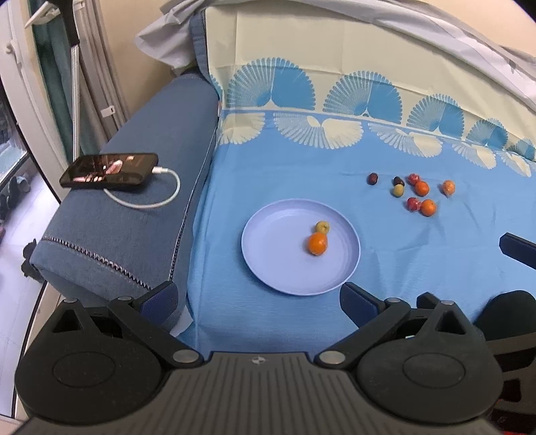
Prompt: Suppose the fingers open to 84 millimetres. Is the plate @ <276, 234> narrow enough to slip between them? Return a boolean.
Response: False

Prompt: Compared to the small yellow fruit @ <322, 227>, does the phone lie to the left or the right in this wrist-camera image?
Response: left

Prompt: To get to the plate @ <276, 234> in this view, which way must the phone slide, left or right?
Response: right

